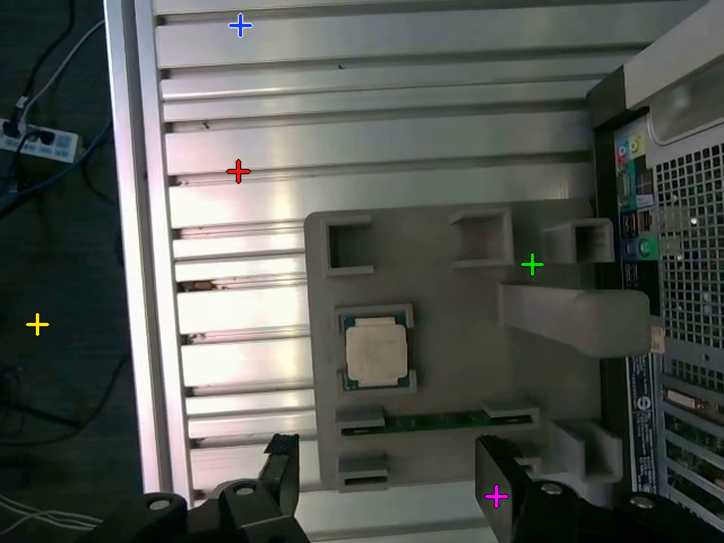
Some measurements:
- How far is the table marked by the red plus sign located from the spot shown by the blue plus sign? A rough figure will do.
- 109 millimetres
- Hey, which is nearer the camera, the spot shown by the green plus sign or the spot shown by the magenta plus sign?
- The spot shown by the magenta plus sign
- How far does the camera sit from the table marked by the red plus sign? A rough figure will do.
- 334 millimetres
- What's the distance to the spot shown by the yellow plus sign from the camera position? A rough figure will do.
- 1140 millimetres
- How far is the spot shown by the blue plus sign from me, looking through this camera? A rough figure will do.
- 331 millimetres
